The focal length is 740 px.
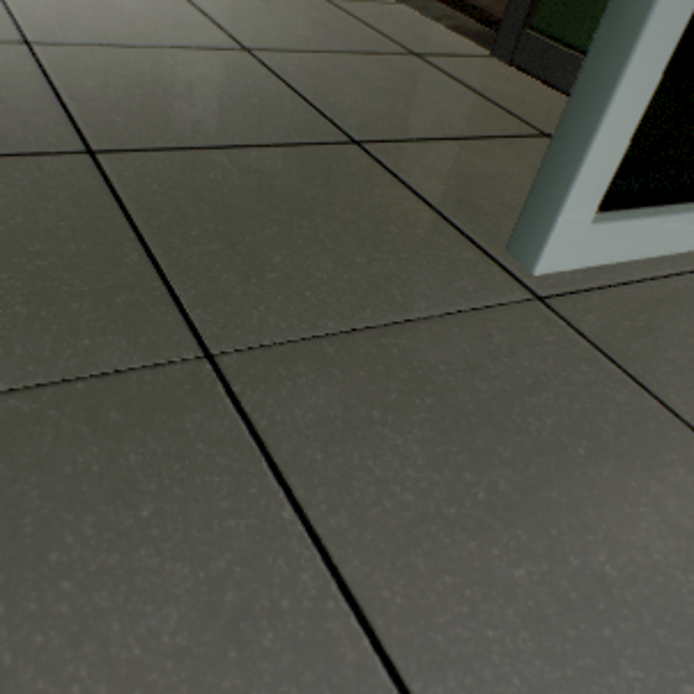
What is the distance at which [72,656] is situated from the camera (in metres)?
0.52

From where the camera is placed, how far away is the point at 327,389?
2.64 ft

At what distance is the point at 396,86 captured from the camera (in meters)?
1.67

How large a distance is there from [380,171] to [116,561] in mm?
879

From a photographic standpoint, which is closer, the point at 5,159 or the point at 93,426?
the point at 93,426

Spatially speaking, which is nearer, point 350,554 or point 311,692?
point 311,692

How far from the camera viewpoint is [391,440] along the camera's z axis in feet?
2.53

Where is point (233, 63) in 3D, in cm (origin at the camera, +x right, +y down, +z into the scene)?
(-26, -63, 156)

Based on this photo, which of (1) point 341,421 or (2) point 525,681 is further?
(1) point 341,421

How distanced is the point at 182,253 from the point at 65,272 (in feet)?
0.51

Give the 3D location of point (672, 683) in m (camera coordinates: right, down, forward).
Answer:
(0.25, 0.26, 0.64)

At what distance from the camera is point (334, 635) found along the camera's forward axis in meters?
0.59

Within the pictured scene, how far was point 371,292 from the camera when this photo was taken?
971mm

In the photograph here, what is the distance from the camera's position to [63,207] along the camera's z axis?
95 centimetres

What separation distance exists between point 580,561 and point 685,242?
76 centimetres

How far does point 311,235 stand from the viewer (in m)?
1.05

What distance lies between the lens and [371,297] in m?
0.96

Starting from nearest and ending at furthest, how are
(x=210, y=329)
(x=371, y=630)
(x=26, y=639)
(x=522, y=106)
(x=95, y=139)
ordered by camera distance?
(x=26, y=639)
(x=371, y=630)
(x=210, y=329)
(x=95, y=139)
(x=522, y=106)

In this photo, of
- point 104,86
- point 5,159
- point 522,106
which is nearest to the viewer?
point 5,159

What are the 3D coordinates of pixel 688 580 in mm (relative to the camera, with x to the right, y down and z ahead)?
(302, 205, 731)

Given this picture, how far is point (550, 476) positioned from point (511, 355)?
193 millimetres

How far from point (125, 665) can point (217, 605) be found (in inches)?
3.2

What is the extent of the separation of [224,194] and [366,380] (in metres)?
0.42
